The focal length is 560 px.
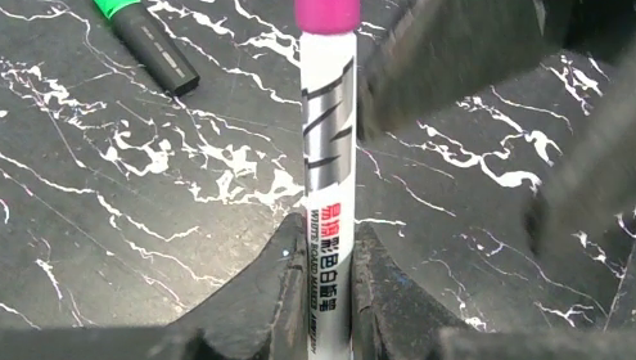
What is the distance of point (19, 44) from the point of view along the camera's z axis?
0.38m

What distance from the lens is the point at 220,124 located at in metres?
0.39

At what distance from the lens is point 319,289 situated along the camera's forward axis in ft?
0.39

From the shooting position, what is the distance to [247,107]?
396 mm

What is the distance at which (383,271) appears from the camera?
10.5 centimetres

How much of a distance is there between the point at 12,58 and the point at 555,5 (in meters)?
0.36

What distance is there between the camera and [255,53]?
1.365ft

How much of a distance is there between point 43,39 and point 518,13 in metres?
0.36

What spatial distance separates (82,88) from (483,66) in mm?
320

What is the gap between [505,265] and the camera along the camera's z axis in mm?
385

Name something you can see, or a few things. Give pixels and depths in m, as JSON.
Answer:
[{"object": "slim white marker", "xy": [329, 145], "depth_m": 0.102}]

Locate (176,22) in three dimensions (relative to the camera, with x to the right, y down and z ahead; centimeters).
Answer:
(-10.5, -11.7, 41.4)

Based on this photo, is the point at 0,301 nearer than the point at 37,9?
Yes

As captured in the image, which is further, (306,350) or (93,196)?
(93,196)

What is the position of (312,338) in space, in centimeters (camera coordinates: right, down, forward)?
(-0.1, 3.5, 12.4)

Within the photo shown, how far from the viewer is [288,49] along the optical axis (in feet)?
1.39

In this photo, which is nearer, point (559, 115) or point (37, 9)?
point (37, 9)

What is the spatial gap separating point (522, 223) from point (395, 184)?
9.9cm
